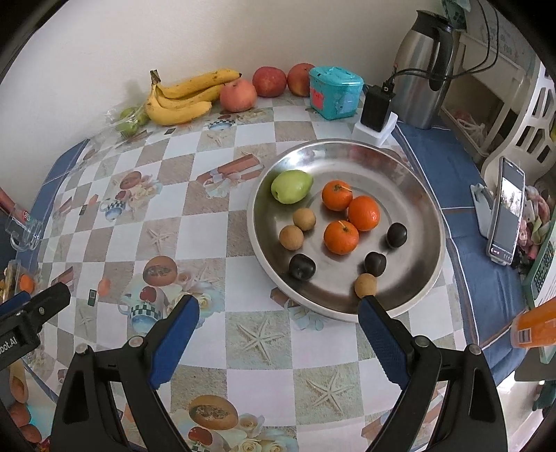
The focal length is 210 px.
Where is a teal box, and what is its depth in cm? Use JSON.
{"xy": [336, 88], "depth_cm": 27.6}
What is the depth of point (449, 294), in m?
0.197
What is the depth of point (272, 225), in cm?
24.6
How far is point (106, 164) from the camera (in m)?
0.339
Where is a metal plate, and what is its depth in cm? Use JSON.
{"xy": [373, 173], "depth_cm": 27.2}
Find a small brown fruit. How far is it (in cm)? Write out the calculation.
Pixel: (290, 237)
Edges: (282, 228), (300, 246)
Size in pixels = sqrt((300 - 282)**2 + (246 - 228)**2) = 25 px
Real size ~ 2.7 cm
Depth = focal length * real size / size in pixels = 210 * 2.7 / 25 = 22.7 cm
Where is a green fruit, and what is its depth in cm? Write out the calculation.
Pixel: (290, 187)
Edges: (279, 173), (303, 197)
Size in pixels = sqrt((303 - 279)**2 + (197 - 173)**2) = 34 px
Real size ~ 3.9 cm
Depth = focal length * real size / size in pixels = 210 * 3.9 / 34 = 24.1 cm
